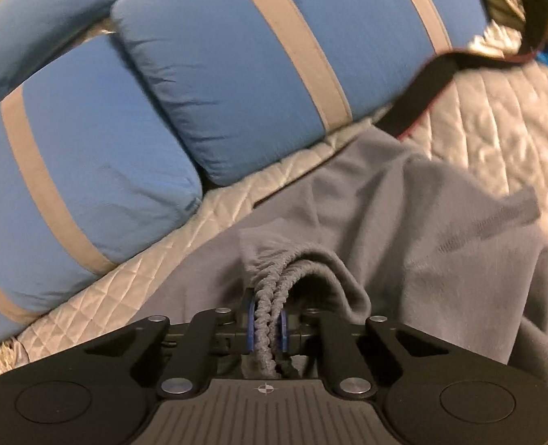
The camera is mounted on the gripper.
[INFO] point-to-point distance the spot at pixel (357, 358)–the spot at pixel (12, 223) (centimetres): 46.4
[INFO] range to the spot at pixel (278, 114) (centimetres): 36.3
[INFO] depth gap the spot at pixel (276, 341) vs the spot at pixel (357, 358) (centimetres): 3.0
